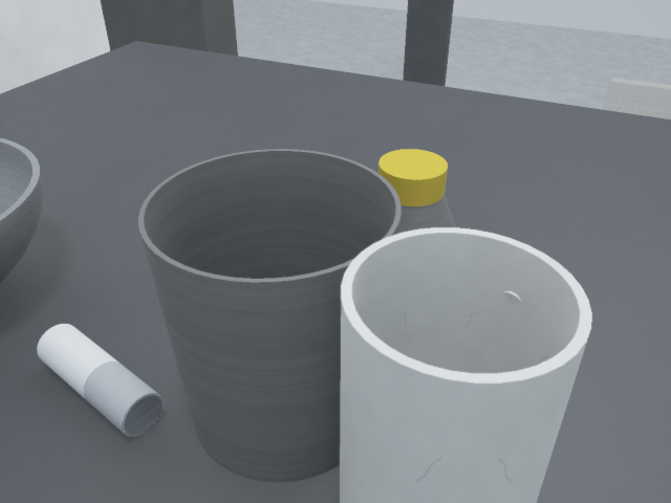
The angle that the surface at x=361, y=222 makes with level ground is 87°.
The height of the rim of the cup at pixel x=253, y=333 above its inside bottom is 9.7 cm.
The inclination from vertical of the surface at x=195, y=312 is 3°.
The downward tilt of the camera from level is 34°.
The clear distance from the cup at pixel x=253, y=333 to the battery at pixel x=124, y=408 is 1.1 cm.
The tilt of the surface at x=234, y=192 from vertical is 3°.
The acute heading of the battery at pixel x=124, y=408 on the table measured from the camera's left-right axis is 40°.
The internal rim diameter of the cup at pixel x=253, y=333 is 9.0 cm.
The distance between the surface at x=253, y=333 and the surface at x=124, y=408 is 9.3 cm.
